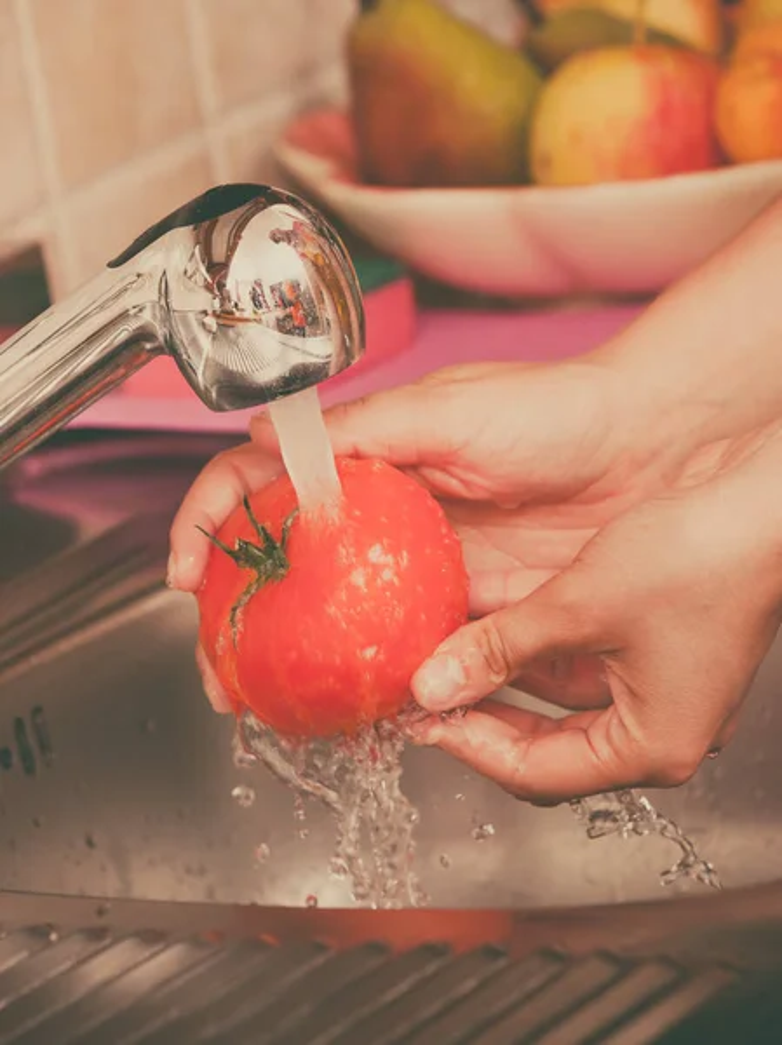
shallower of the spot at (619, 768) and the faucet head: The faucet head.
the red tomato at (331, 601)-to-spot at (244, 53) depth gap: 40.9 cm.
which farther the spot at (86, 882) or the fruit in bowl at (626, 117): The fruit in bowl at (626, 117).
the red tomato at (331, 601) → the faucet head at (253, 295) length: 10.3 cm.
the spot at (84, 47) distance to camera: 93.4 cm.
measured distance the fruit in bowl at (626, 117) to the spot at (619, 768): 36.9 cm.
